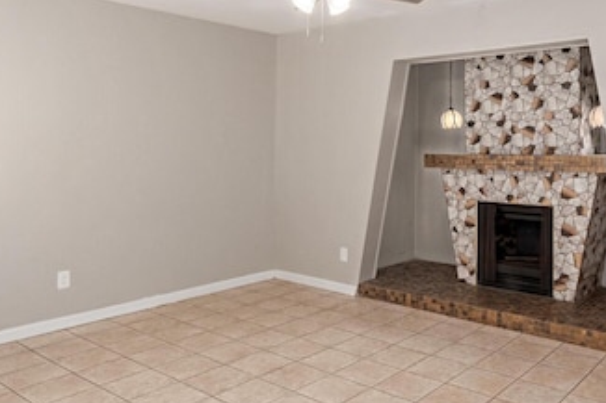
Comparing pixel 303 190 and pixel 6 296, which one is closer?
pixel 6 296

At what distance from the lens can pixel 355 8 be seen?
470 cm

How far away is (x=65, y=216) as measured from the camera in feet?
16.1

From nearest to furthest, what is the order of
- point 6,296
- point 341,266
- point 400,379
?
point 400,379 < point 6,296 < point 341,266

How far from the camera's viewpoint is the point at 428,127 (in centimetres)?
637

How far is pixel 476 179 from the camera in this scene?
5.28 metres

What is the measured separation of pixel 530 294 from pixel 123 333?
3.27 meters

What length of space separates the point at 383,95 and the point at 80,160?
2.49 meters

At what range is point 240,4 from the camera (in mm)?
4766

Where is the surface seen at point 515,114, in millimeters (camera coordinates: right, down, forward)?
(1869, -759, 4924)

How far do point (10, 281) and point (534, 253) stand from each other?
414cm

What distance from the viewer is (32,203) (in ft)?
15.5

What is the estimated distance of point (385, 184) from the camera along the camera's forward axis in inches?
214

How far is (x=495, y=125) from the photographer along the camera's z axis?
16.7ft

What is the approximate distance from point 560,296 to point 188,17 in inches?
159

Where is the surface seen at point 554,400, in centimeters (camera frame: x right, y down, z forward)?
(141, 111, 328)

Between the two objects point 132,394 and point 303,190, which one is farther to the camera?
point 303,190

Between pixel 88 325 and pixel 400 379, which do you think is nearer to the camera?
pixel 400 379

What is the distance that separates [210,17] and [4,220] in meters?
2.27

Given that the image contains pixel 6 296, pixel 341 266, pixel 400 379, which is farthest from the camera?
pixel 341 266

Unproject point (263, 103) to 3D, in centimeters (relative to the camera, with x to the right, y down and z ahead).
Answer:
(-38, -101, 606)

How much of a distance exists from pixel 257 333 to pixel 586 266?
2685mm

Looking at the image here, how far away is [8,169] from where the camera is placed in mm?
4595
